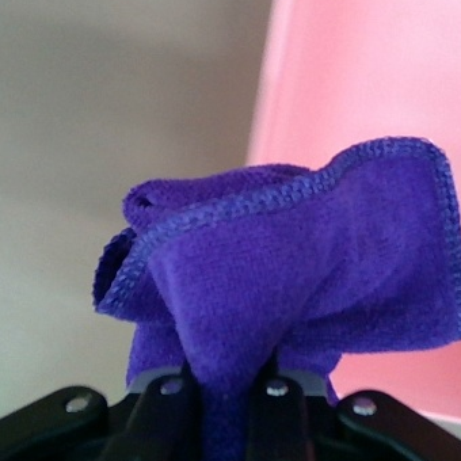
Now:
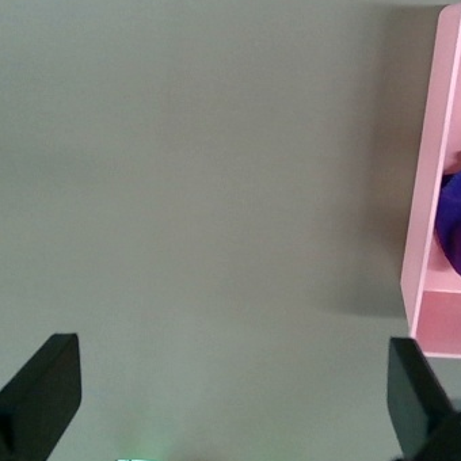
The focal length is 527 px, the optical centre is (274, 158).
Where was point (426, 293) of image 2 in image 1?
hidden
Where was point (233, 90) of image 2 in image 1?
out of view
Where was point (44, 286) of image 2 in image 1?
out of view
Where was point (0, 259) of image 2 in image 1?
out of view
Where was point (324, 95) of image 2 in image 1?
[153, 9]
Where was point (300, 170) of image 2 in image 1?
[122, 109]
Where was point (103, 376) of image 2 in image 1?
out of view
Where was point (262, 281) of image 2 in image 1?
[78, 244]
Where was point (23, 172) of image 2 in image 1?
out of view
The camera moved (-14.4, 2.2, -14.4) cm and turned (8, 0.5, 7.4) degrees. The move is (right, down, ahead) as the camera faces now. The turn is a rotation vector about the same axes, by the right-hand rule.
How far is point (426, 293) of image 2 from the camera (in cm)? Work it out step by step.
Match in image 1: hidden, so can't triangulate
Estimated depth ≈ 56.9 cm
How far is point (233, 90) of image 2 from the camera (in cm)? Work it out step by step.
Match in image 1: out of view, so can't triangulate
Estimated depth ≈ 51.2 cm
